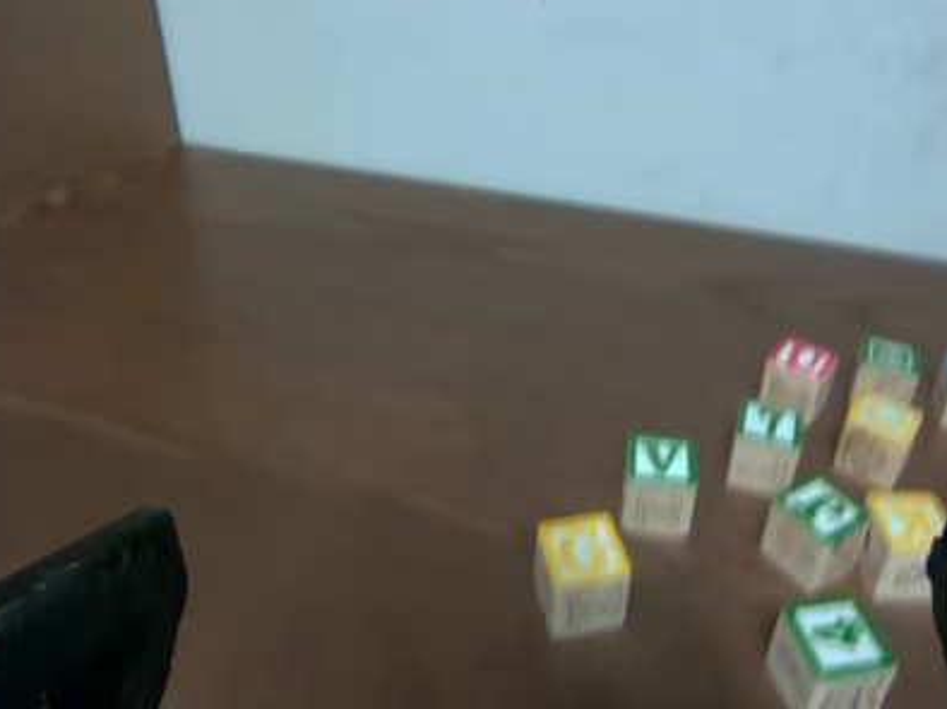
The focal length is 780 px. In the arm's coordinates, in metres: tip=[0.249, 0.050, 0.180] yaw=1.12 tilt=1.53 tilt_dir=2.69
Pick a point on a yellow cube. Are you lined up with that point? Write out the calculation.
Yellow cube: pixel (907, 513)
Spot straight below the gripper: below the picture
Error right in the picture ≈ 0.158 m
Error up in the picture ≈ 0.169 m
Picture right, in the arm's axes = (cos(yaw), sin(yaw)) = (cos(1.12), sin(1.12)) = (0.436, 0.900)
Picture up, in the arm's axes = (-sin(yaw), cos(yaw)) = (-0.900, 0.436)
Move = error right * picture right + error up * picture up = 0.158 * (0.436, 0.900) + 0.169 * (-0.900, 0.436) = (-0.083, 0.216) m
Target = tip + move = (0.249, 0.050) + (-0.083, 0.216) = (0.166, 0.266) m
Length of the move = sqrt((-0.083)^2 + 0.216^2) = 0.231 m
Lined up (within 0.02 m)? 0.231 >= 0.02, so no
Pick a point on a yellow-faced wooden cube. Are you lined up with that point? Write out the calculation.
Yellow-faced wooden cube: pixel (580, 551)
Spot straight below the gripper: below the picture
Error right in the picture ≈ 0.022 m
Error up in the picture ≈ 0.144 m
Picture right, in the arm's axes = (cos(yaw), sin(yaw)) = (cos(1.12), sin(1.12)) = (0.436, 0.900)
Picture up, in the arm's axes = (-sin(yaw), cos(yaw)) = (-0.900, 0.436)
Move = error right * picture right + error up * picture up = 0.022 * (0.436, 0.900) + 0.144 * (-0.900, 0.436) = (-0.120, 0.083) m
Target = tip + move = (0.249, 0.050) + (-0.120, 0.083) = (0.129, 0.133) m
Length of the move = sqrt((-0.120)^2 + 0.083^2) = 0.146 m
Lined up (within 0.02 m)? 0.146 >= 0.02, so no
